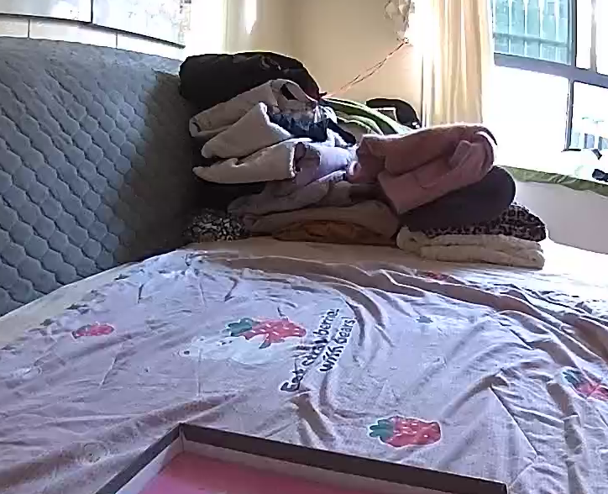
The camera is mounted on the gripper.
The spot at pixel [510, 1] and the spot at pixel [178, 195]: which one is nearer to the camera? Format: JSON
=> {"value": "spot at pixel [178, 195]"}
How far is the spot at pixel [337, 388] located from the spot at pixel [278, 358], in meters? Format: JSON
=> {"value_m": 0.10}
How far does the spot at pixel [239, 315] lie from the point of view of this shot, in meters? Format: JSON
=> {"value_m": 0.79}
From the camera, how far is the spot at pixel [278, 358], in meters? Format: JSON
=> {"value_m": 0.65}
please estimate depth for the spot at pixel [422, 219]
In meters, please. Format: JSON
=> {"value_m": 1.29}
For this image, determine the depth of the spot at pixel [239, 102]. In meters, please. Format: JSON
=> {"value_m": 1.51}
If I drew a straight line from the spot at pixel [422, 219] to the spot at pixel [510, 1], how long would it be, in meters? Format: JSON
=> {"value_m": 2.73}
